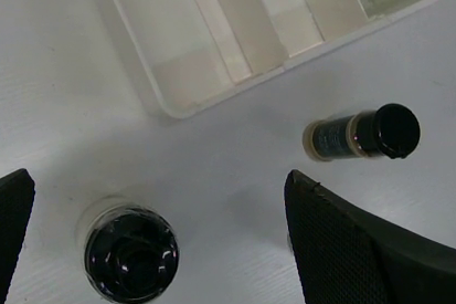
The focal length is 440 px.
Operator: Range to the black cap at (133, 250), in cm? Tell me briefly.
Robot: Depth: 25.0 centimeters.
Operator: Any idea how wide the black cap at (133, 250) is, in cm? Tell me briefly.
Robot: Maybe 5.5 centimeters.
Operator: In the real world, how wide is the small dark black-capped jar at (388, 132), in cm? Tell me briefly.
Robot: Maybe 3.5 centimeters.
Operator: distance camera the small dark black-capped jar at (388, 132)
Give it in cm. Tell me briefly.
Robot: Maybe 31.6 centimeters.
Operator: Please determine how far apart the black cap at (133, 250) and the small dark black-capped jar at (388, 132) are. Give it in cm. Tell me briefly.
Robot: Best guess: 20.4 centimeters.
